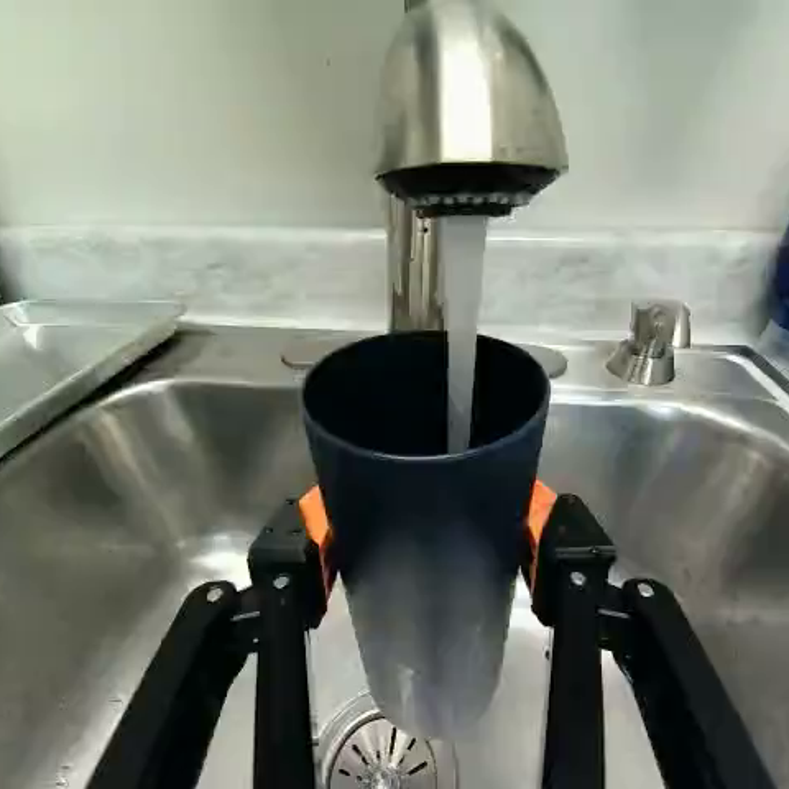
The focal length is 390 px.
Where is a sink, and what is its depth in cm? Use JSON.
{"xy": [133, 543], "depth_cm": 34.9}
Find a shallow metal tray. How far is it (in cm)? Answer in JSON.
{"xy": [35, 377], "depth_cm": 34.7}
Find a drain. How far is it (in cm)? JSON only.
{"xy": [383, 756], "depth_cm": 30.7}
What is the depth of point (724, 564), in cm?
30.5
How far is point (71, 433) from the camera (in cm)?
29.3
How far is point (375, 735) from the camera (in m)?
0.32
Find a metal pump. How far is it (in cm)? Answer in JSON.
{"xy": [645, 347], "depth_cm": 32.4}
